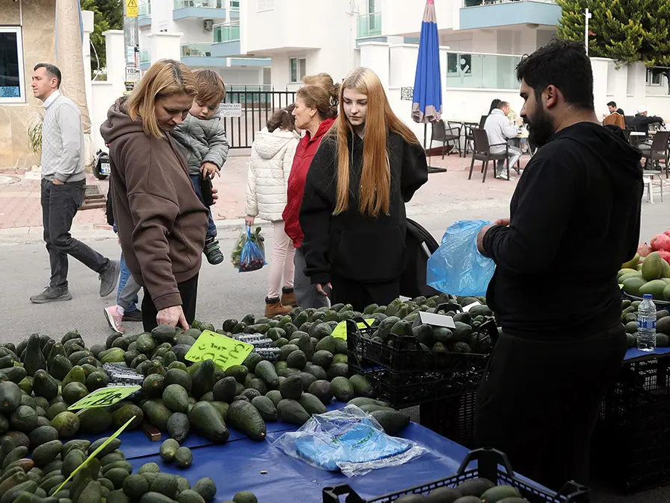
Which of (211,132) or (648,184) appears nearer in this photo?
(211,132)

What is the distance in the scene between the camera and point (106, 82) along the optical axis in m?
18.4

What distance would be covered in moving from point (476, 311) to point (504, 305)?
1107 mm

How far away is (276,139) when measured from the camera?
7399mm

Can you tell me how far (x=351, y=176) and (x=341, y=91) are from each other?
47cm

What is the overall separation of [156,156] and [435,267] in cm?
143

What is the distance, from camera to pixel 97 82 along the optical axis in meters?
18.2

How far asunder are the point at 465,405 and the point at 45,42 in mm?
16141

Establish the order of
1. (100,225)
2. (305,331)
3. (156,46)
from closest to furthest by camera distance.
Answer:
1. (305,331)
2. (100,225)
3. (156,46)

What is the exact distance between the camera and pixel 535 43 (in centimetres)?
3417

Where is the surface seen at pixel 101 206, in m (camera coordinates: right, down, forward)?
(-3.93, -0.75, 13.58)

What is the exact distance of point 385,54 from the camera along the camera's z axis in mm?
21642

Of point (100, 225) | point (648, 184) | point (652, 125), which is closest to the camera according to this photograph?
point (100, 225)

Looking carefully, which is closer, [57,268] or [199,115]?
[199,115]

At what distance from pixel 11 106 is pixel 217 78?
1323 centimetres

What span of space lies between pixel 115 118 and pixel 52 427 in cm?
170

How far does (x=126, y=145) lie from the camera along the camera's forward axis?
151 inches

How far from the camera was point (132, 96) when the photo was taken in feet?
12.8

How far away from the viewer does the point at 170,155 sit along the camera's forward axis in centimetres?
399

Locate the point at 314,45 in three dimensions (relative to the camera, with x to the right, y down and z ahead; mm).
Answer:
(-1005, -10052, 39802)

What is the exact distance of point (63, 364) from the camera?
3.22 m

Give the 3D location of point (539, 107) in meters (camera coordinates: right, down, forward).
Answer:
(0.69, -0.49, 2.79)

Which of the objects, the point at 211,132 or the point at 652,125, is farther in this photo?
the point at 652,125
